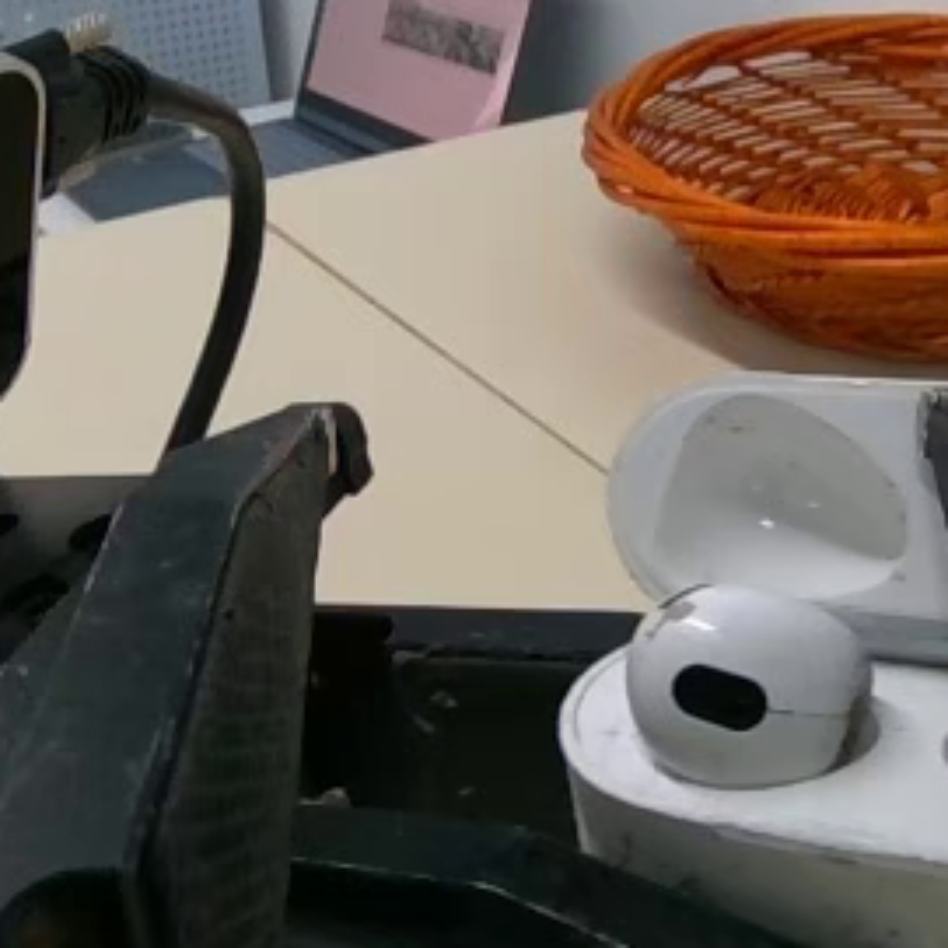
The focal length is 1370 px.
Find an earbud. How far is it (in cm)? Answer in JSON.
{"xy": [750, 687], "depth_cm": 9.9}
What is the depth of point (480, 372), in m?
0.531
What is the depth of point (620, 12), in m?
1.028
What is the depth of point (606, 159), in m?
0.564
